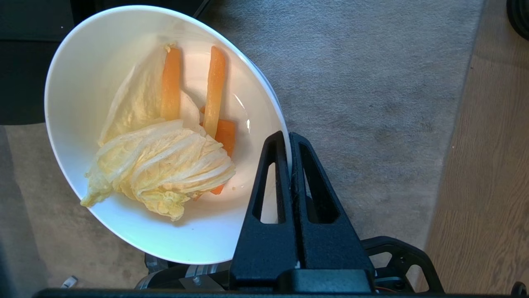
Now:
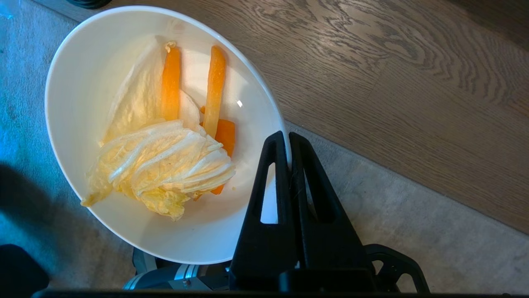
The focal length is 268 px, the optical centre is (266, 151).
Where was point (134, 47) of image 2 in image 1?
moved
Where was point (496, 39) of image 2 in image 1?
out of view
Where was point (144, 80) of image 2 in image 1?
moved
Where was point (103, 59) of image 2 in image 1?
moved
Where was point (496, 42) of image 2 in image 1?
out of view
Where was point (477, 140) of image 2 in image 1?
out of view
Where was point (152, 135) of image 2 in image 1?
moved
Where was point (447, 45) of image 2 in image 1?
out of view
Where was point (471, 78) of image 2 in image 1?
out of view
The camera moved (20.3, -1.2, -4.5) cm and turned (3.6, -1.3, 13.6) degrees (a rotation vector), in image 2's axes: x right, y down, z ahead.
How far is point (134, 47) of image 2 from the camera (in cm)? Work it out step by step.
Same point in image 1: it moved, so can't triangulate
Depth by eye ≈ 12.9 cm
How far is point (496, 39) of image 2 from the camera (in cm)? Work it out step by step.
Same point in image 1: out of view, so can't triangulate
Depth by eye ≈ 64.7 cm
